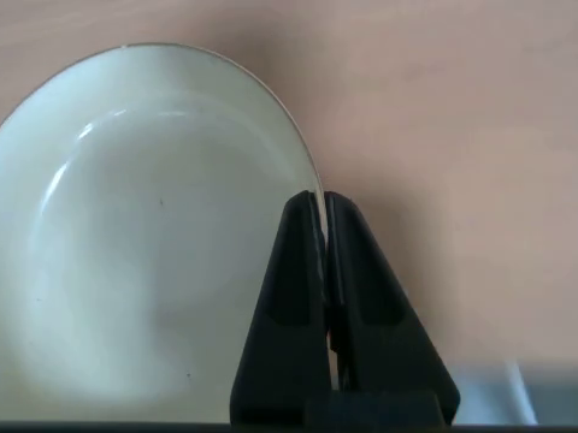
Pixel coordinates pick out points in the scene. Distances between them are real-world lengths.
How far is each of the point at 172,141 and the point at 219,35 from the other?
11.0 centimetres

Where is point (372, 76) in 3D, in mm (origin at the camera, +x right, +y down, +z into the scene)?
(43, -72, 201)

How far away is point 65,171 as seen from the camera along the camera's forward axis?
0.564ft

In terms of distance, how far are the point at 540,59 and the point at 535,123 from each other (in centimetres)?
3.3

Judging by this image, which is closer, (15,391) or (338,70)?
(15,391)

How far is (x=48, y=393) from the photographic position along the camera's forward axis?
0.154 metres

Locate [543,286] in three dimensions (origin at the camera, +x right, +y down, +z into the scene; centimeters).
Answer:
(9.8, 2.7, 15.0)

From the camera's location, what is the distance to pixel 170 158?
0.163m

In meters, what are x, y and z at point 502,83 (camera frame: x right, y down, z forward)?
(0.099, -0.062, 0.180)

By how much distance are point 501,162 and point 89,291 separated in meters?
0.183

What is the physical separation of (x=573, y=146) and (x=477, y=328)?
8.7 centimetres

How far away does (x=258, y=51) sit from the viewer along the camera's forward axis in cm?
22.7

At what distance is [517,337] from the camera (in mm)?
147

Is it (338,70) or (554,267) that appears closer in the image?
(554,267)

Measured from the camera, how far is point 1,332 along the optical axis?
158 millimetres

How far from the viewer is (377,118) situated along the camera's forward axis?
0.632ft

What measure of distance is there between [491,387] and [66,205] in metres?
0.187

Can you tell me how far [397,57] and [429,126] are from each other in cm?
4.4

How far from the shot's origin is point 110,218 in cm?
16.6

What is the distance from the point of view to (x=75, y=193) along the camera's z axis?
17.1cm
